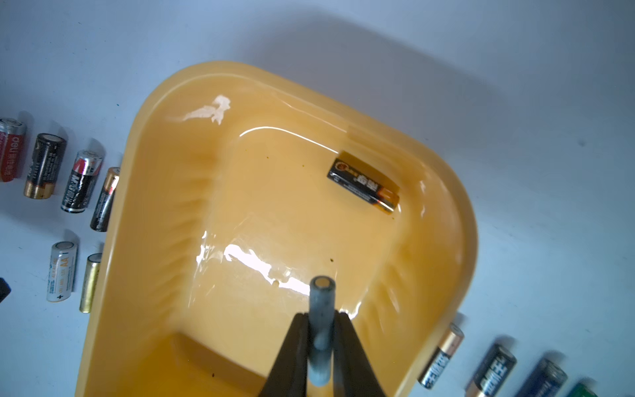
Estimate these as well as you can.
<question>From the tips of the fingers, how far is it to the gold battery at (93, 261), in centimeters?</question>
<answer>19.8cm</answer>
<question>Fingertips to the pale grey battery at (64, 248): how far, in centimeters?</question>
<answer>22.7cm</answer>
